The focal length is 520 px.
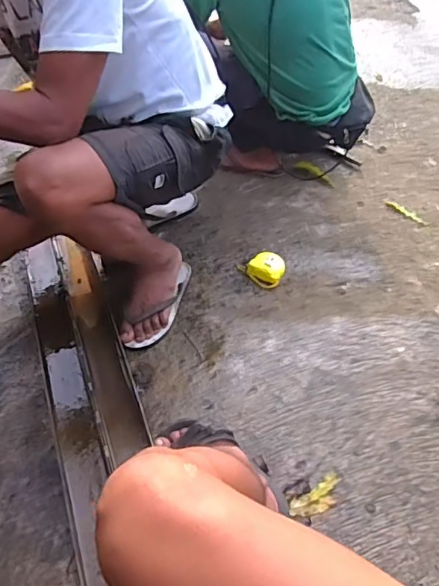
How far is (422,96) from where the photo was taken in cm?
195.4

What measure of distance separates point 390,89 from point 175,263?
1.304 meters

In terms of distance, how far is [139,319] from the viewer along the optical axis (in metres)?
1.094

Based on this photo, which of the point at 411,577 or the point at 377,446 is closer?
the point at 411,577

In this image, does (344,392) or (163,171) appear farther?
(344,392)

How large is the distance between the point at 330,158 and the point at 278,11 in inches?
21.43

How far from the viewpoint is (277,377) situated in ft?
3.458

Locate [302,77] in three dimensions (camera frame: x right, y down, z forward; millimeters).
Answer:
(193, -501, 1182)

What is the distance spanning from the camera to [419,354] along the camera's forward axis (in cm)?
113.3

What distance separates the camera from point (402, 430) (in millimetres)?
1008

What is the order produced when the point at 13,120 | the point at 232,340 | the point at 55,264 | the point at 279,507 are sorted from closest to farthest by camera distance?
1. the point at 13,120
2. the point at 279,507
3. the point at 232,340
4. the point at 55,264

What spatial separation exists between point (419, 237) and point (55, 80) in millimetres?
1028

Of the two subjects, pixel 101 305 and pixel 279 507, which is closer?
pixel 279 507

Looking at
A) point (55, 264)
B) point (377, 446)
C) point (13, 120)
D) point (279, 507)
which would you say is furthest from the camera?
point (55, 264)

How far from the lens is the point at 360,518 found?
880 mm

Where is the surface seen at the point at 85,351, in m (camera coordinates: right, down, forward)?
(-0.260, 0.114, 1.058)

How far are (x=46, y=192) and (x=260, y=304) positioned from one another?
569 mm

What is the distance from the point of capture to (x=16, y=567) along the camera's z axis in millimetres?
835

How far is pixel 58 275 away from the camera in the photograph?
1199 mm

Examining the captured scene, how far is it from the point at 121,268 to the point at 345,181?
2.345 ft

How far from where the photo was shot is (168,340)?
1100 mm

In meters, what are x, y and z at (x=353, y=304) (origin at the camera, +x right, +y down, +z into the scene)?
(0.318, 0.027, 1.219)

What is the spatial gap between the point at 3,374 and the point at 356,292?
0.786m
